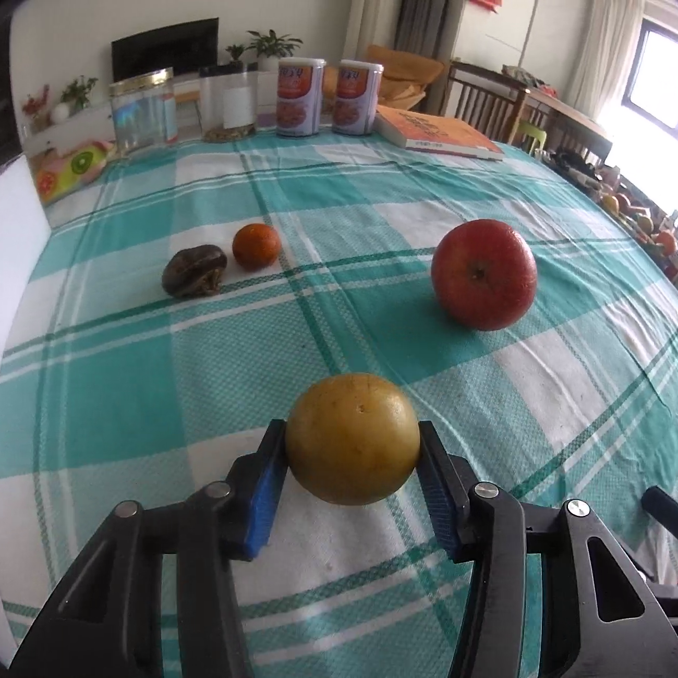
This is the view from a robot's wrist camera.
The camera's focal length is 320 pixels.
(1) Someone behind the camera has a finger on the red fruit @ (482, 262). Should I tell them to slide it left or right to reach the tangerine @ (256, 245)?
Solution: left
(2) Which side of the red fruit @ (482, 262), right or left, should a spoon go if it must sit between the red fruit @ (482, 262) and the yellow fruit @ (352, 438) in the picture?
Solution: left
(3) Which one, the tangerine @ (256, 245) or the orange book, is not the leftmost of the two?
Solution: the orange book
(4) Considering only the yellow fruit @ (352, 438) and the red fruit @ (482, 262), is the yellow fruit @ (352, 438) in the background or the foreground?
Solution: the foreground
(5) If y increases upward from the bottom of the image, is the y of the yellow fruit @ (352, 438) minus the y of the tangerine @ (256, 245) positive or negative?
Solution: negative
